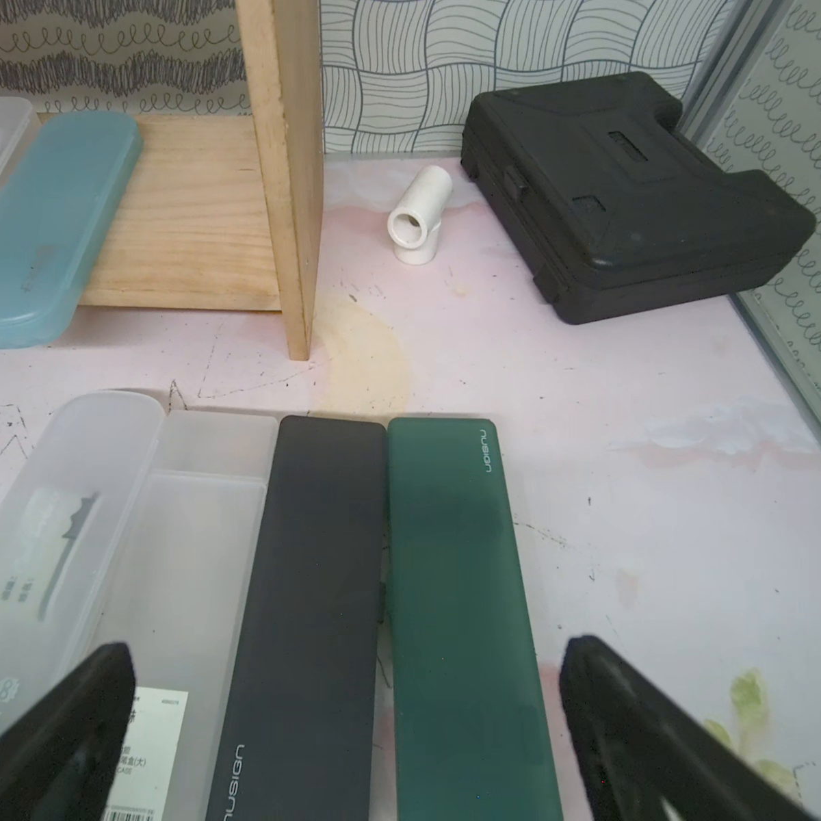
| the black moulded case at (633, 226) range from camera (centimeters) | 32.9 |
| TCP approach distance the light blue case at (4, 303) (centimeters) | 19.7 |
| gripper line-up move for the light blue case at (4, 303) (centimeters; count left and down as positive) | [19.7, -1.7] |
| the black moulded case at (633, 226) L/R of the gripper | right |
